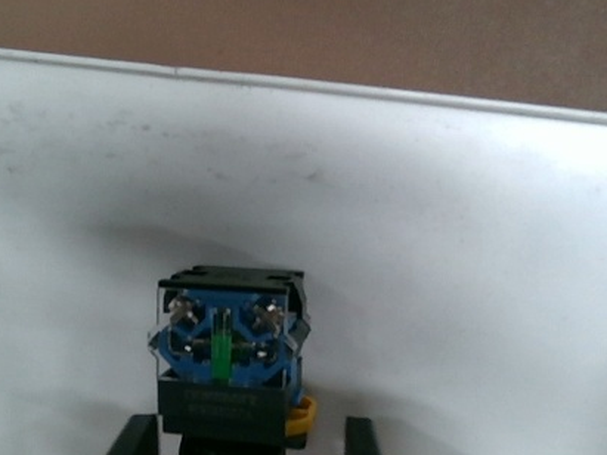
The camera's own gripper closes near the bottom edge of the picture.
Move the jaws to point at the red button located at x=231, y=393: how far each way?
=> Left: 0.4 cm, then up: 2.6 cm.
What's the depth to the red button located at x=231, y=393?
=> 13.6 cm.
